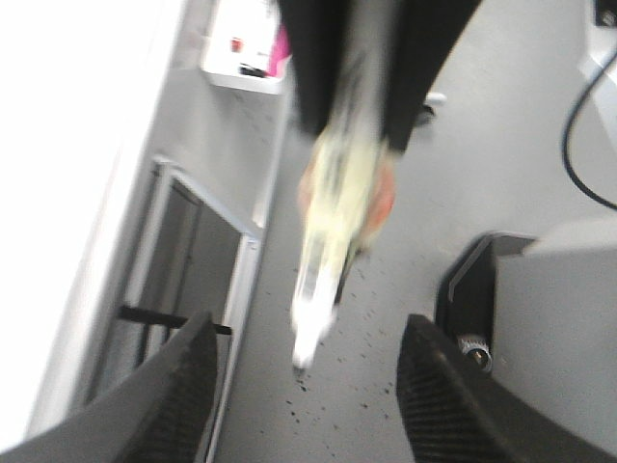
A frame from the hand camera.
In camera coordinates, the blurred marker at (x=333, y=221) has a depth of 12.4 cm.
In this image, the depth of the point at (x=371, y=307) is roughly 105.8 cm.
Of the point at (x=422, y=427) and the point at (x=244, y=150), the one farther from the camera is the point at (x=244, y=150).
Measured from the camera, the point at (x=309, y=408) is 101.1 cm away.
